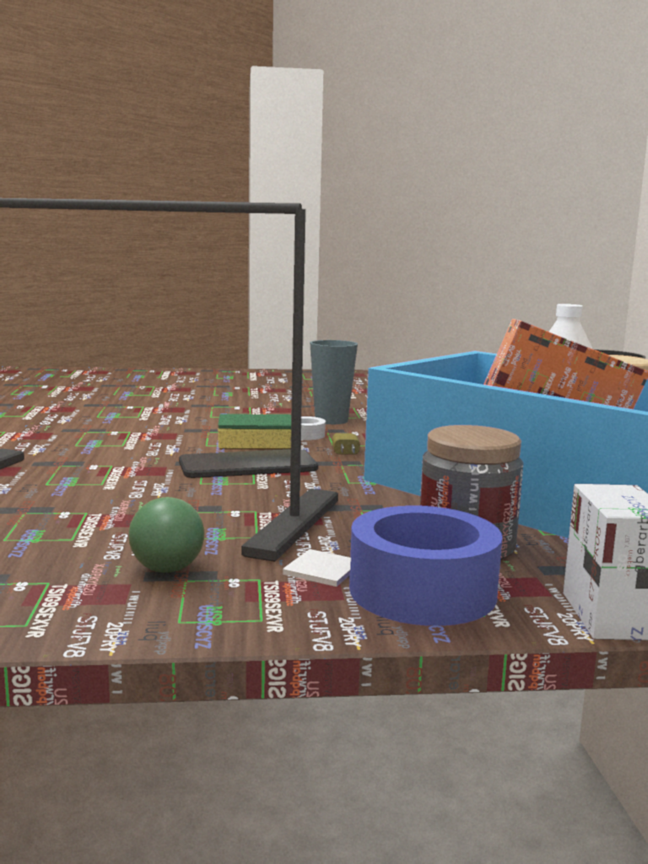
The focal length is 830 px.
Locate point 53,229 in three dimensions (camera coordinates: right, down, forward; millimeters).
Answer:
(-1151, -860, 3515)

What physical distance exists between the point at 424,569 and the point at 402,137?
3.664m

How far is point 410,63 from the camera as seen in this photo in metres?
3.793

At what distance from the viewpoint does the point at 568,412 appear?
2.307 feet

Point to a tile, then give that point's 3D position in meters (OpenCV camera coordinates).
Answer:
(320, 568), at (-0.003, 0.104, 0.632)

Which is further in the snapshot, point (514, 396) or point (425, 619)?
point (514, 396)

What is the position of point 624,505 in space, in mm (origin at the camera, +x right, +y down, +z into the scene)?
(198, 49, 544)

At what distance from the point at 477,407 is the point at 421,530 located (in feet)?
0.575

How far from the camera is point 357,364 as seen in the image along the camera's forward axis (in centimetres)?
428.3

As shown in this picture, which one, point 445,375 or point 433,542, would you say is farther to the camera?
point 445,375

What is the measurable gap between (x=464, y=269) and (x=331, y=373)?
2.847 m

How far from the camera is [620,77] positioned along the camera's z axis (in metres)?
3.212

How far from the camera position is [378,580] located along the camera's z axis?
1.843ft

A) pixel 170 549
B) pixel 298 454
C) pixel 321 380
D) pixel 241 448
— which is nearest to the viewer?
pixel 170 549

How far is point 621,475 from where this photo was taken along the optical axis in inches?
26.77

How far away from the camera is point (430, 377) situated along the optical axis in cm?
80.0

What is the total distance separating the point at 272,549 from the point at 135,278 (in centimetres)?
343.7

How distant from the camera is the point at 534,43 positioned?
11.179 feet
